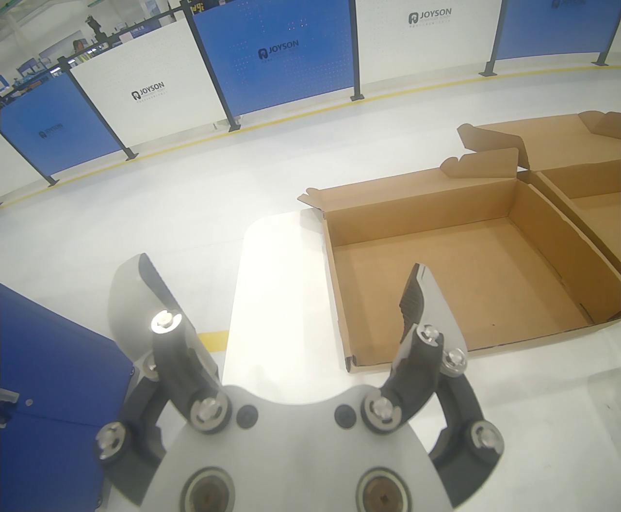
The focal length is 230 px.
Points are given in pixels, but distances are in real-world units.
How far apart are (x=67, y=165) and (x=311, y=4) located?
3.953 metres

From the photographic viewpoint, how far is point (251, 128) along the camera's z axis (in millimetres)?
2852

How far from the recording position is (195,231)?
1779 millimetres

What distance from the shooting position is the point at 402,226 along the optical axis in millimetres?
389

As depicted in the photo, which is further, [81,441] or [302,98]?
[302,98]

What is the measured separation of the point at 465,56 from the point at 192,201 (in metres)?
3.302

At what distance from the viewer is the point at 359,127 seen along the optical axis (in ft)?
7.378

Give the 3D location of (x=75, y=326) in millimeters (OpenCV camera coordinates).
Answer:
(-909, 285, 877)

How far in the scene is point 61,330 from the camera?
81.8 centimetres

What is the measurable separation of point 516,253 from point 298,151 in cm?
215.4

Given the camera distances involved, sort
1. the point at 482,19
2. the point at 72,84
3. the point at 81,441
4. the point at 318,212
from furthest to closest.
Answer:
the point at 72,84 > the point at 482,19 > the point at 81,441 > the point at 318,212

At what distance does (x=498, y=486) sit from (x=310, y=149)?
7.669ft

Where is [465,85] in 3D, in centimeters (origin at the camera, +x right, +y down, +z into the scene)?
(181.7, -188.4, 240.3)

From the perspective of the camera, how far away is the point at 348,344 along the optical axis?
9.42 inches

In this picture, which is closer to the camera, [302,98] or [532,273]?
[532,273]

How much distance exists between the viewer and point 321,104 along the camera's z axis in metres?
2.778

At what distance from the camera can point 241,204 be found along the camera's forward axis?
6.119 ft

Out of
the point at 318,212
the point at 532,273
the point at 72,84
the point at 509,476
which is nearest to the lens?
the point at 509,476

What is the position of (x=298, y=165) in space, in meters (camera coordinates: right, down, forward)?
(-0.024, -0.799, 2.043)

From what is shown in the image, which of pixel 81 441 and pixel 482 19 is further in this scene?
pixel 482 19

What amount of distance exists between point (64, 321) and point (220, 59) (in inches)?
111.36

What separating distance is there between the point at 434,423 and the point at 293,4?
314.8cm

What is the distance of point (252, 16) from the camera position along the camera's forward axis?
2107 millimetres
